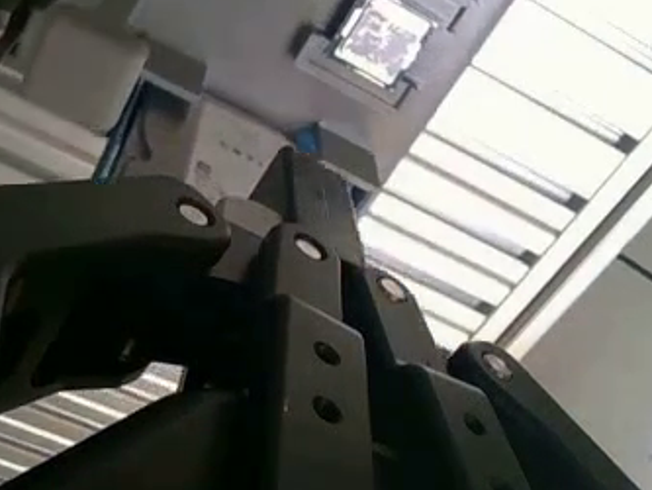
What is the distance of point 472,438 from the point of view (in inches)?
3.55

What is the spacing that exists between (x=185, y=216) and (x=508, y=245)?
345 mm

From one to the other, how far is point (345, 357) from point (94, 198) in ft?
0.125

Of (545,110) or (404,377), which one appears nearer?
(404,377)

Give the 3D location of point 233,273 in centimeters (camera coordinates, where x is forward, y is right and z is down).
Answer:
(10.8, -1.3, 0.4)

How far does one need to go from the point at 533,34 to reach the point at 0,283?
1.080 ft

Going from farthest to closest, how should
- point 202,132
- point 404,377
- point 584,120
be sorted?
point 584,120, point 202,132, point 404,377

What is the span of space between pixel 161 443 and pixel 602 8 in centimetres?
33.9

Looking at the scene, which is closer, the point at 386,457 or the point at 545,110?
the point at 386,457

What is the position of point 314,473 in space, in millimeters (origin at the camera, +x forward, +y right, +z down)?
(73, -1, 21)

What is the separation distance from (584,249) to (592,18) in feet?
0.427

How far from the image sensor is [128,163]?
0.280 metres

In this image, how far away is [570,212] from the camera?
1.373 ft

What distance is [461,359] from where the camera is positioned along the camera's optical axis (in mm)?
117

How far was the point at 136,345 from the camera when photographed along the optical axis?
0.340ft

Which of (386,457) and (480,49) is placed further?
(480,49)

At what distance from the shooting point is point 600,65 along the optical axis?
37.3 centimetres

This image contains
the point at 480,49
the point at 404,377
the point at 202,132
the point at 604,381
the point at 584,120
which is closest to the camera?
the point at 404,377

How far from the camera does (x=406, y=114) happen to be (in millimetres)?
372

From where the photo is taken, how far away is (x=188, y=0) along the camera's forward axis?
1.104 ft

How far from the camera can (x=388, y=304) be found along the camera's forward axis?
0.390 ft

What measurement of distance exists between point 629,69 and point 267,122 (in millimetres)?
175

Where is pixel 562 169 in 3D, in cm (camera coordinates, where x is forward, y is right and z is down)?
(40.4, 12.1, -3.9)
